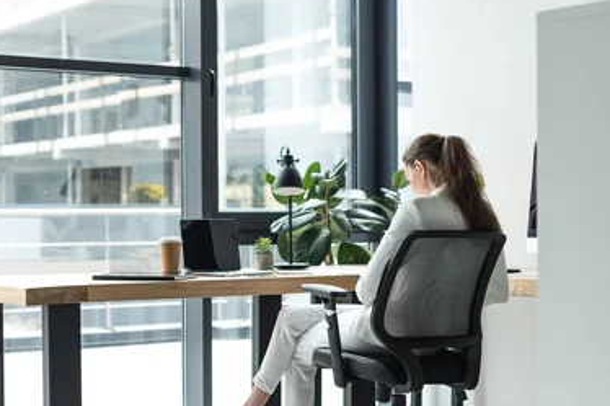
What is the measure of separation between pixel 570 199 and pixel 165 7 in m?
3.33

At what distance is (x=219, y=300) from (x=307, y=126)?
3.09 ft

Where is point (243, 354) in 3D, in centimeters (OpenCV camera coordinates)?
(-28, 70, 594)

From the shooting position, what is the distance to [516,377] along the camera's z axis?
5.29m

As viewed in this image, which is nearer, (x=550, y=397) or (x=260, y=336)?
(x=550, y=397)

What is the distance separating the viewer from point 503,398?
17.5 ft

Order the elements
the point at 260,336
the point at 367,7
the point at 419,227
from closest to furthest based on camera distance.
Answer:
the point at 419,227, the point at 260,336, the point at 367,7

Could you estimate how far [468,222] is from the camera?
13.1 ft

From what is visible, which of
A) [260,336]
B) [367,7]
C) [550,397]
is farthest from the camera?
[367,7]

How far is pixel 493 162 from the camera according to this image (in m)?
5.41

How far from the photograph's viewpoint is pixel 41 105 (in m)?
5.42

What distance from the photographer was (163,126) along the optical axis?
5.77 metres

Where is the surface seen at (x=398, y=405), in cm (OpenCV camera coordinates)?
(30, 65, 410)

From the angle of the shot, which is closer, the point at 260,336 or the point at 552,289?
the point at 552,289

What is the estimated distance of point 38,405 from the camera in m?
5.42

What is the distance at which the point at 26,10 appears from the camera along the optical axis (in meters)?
5.37

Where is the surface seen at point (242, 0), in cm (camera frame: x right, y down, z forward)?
(-29, -93, 591)

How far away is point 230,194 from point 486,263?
2.10 m

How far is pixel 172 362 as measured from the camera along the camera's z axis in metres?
5.78

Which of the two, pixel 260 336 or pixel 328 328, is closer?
pixel 328 328

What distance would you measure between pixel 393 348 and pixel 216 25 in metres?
2.33

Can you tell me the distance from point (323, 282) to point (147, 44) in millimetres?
1666

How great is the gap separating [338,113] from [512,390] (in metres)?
1.69
